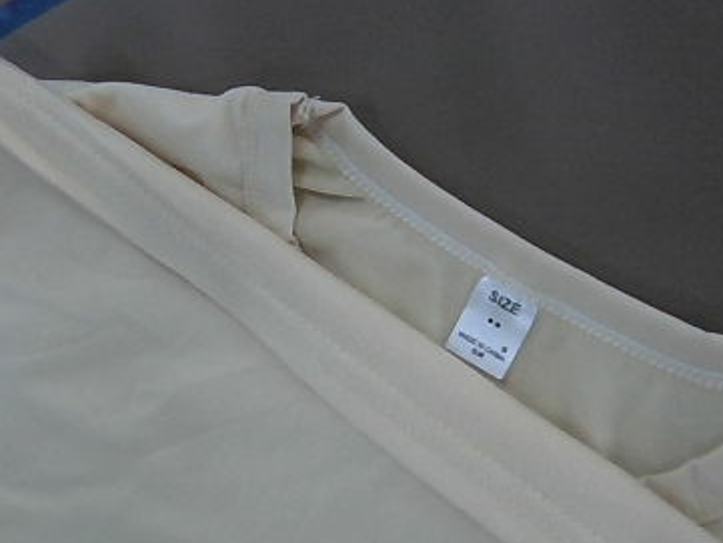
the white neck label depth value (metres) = 0.285
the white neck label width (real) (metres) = 0.020
